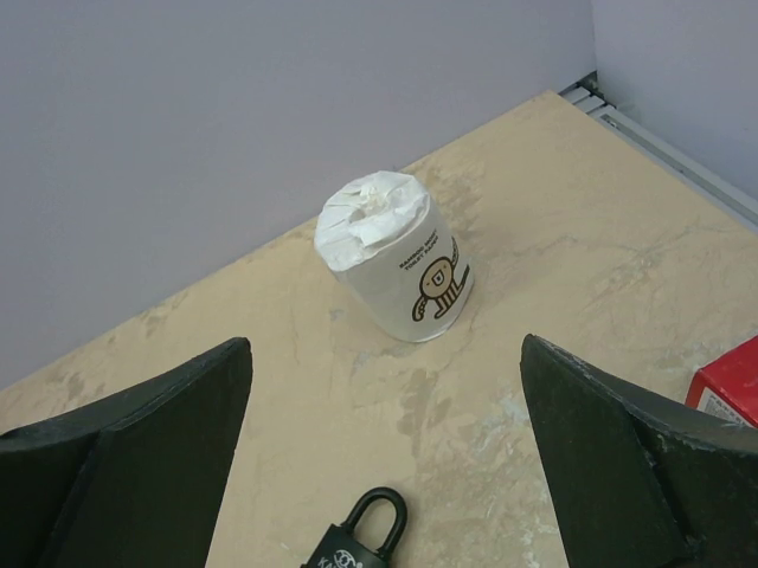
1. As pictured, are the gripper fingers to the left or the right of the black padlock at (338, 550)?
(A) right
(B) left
A
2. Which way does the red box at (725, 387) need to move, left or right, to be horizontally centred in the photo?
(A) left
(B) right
A
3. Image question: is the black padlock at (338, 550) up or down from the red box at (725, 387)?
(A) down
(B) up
A
